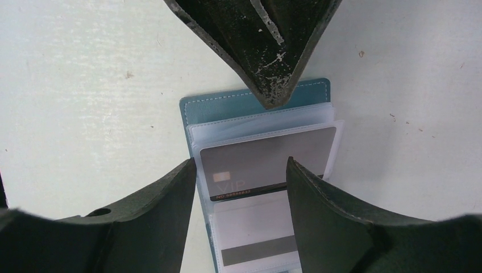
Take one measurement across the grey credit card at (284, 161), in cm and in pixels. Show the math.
Physical size ~ 9.2 cm
Opposite edges: (205, 175), (329, 154)
Size in the image = sqrt((329 - 205)**2 + (175 - 154)**2) = 126 px
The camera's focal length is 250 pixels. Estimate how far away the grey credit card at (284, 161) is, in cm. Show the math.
Depth = focal length * physical size / size in the image = 250 * 9.2 / 126 = 18.3 cm
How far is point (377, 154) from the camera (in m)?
0.201
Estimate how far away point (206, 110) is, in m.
0.165
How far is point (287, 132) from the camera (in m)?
0.169
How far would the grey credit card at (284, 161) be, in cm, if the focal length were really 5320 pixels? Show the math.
Depth = focal length * physical size / size in the image = 5320 * 9.2 / 126 = 388.4 cm
